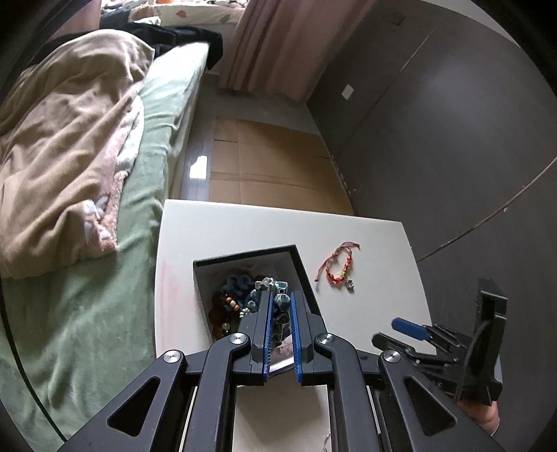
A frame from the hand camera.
Q: Work out how far the open black box at (302,275) is from the camera's viewpoint. Round it. Don't use digits.
A: twenty-one centimetres
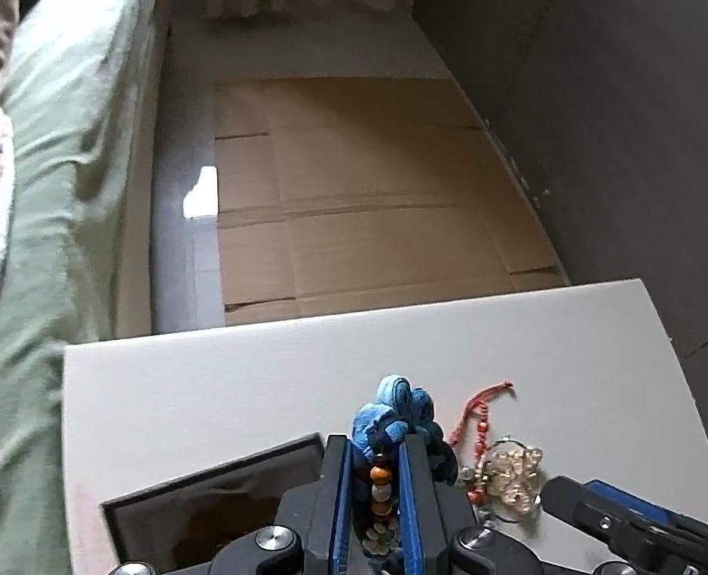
Q: Work out how far the dark open jewelry box at (218,506) is from the camera's viewpoint. Round it. Don't use digits.
A: nineteen centimetres
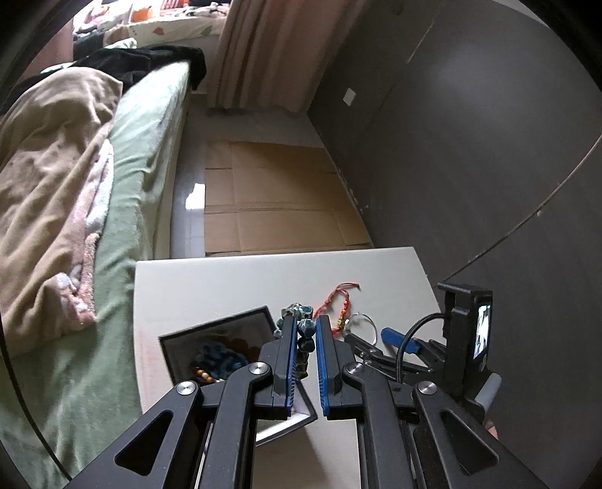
Q: Work out how far the open black box at (211,327) is from the camera's viewpoint. Round it. Don't use digits.
A: nineteen centimetres
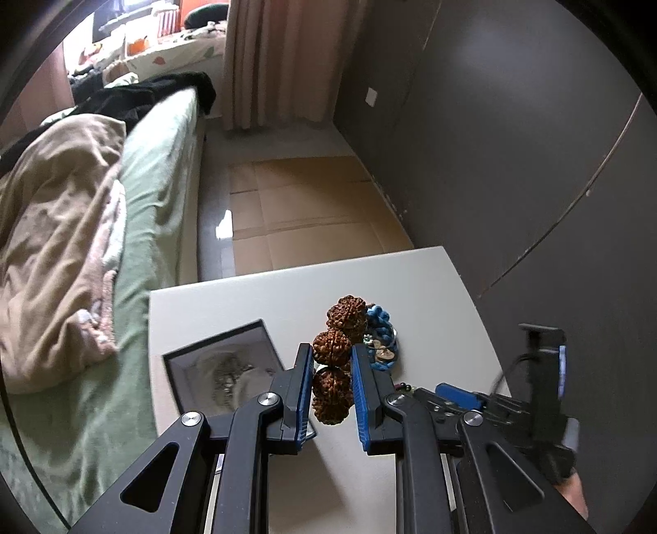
Q: Work out how far the green sheet at (160,173) is from the camera's viewpoint. Round it. Don't use digits.
A: forty-one centimetres
